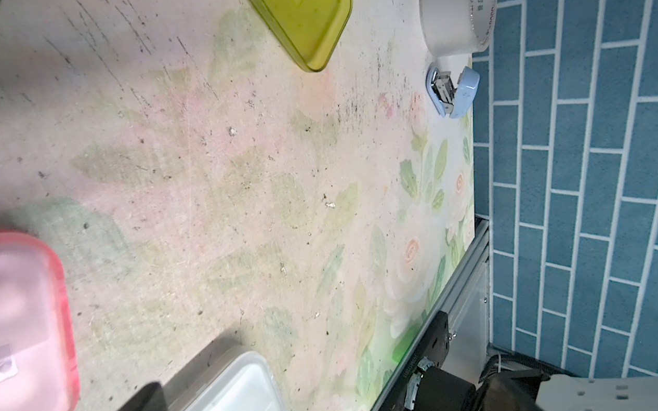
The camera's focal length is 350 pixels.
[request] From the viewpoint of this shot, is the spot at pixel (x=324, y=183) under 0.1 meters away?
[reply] no
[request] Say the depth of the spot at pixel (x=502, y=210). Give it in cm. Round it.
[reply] 60 centimeters
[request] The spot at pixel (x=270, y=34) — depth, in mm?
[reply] 194 millimeters
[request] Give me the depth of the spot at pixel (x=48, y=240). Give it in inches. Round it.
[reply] 5 inches
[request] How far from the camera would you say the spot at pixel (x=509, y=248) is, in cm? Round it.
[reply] 62 centimeters
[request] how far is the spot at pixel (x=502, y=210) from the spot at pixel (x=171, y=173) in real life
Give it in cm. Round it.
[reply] 57 centimeters
